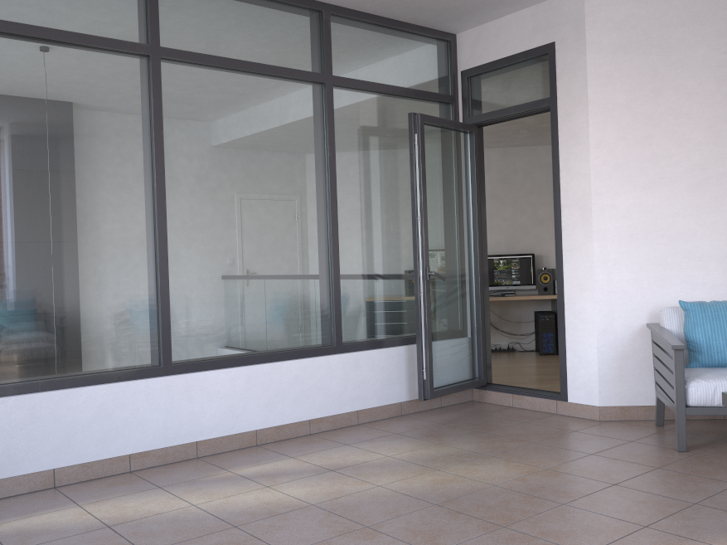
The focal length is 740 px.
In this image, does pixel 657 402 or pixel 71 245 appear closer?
pixel 71 245

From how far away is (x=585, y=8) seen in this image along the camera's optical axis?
4872 mm

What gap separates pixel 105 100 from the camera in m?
4.10

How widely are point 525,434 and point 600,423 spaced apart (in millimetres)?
588

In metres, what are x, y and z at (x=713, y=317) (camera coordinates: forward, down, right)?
(4.38, 0.27, 2.10)

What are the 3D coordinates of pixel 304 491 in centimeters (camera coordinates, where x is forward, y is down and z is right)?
(361, 107, -29)

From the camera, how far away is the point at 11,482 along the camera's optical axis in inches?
146

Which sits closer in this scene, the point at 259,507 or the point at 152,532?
the point at 152,532

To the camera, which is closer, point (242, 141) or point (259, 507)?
point (259, 507)

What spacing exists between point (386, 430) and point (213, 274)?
1529 millimetres

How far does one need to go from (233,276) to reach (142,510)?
159 cm

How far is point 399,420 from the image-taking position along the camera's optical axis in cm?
518

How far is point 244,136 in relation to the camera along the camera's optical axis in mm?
4644

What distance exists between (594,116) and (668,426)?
207 cm

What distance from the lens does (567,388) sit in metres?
5.09

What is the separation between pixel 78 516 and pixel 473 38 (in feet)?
14.1

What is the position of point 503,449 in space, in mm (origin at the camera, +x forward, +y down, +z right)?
(4264, 1026, 814)

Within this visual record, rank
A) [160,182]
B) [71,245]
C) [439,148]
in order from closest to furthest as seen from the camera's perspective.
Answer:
[71,245], [160,182], [439,148]

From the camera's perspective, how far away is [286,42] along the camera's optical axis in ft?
15.9

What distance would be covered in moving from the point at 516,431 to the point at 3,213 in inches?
127

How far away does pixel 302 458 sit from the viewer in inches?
167

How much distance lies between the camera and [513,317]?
9719 millimetres

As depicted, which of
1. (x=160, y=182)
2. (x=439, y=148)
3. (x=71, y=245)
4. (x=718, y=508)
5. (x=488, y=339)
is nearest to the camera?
(x=718, y=508)
